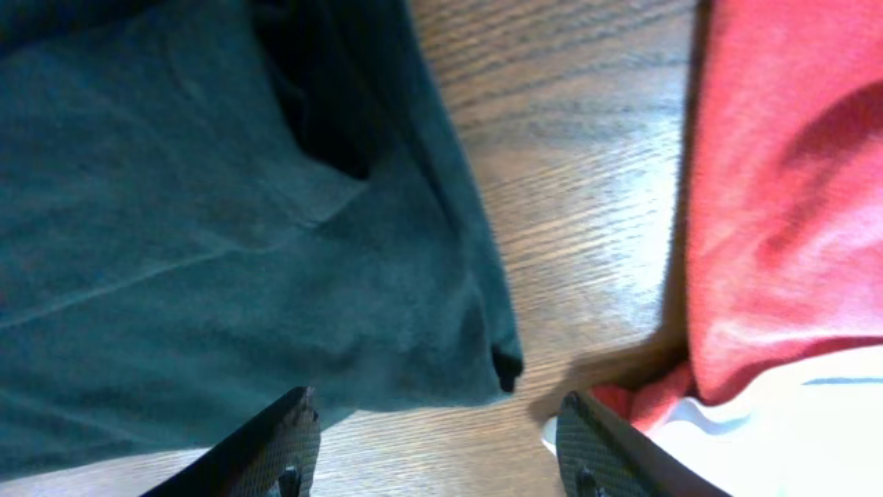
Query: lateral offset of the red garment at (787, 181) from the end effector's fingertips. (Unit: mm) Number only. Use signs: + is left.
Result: -79
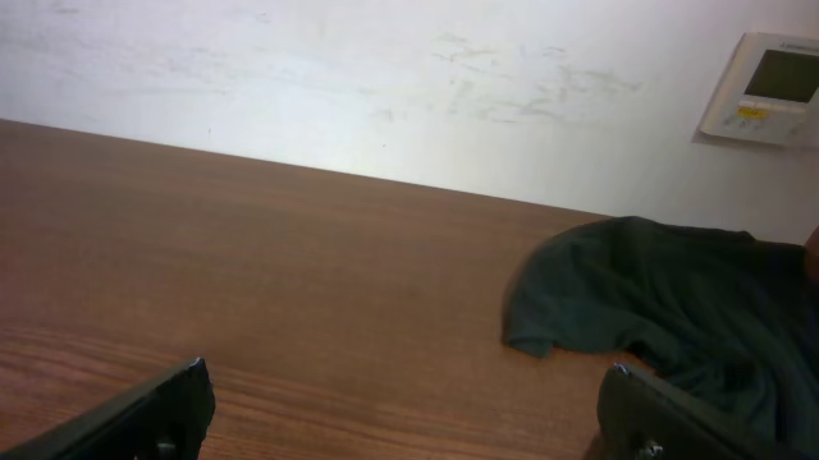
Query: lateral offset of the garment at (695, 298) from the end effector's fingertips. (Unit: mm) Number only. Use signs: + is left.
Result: -291
